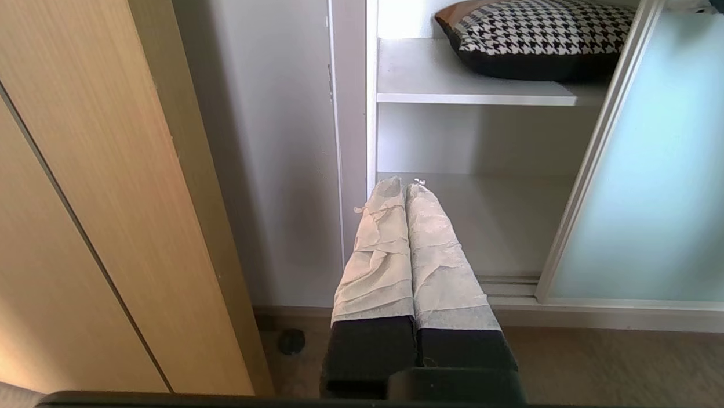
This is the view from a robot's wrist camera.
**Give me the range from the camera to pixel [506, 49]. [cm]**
Roughly 67.9 centimeters

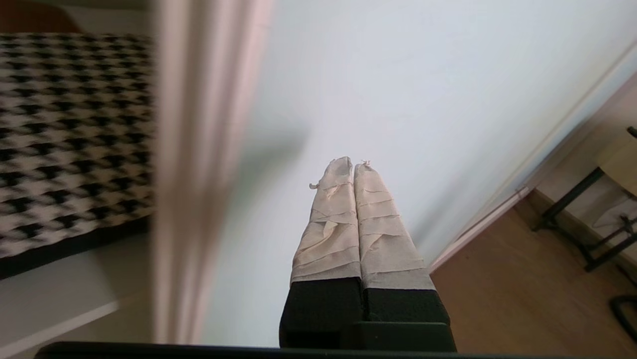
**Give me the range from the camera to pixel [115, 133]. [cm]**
Roughly 33.7 centimeters

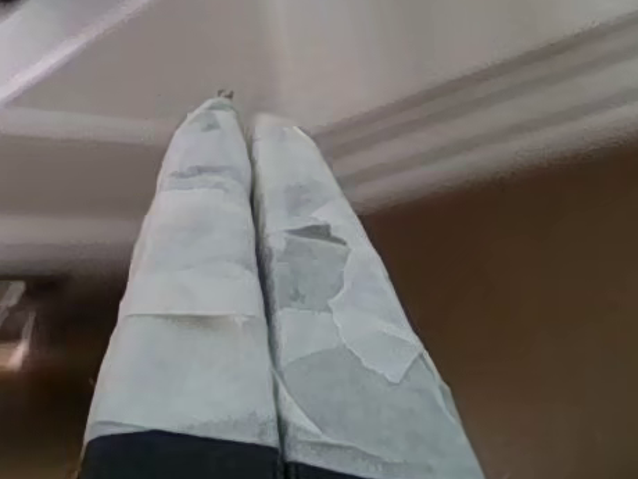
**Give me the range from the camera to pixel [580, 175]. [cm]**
Roughly 96.9 centimeters

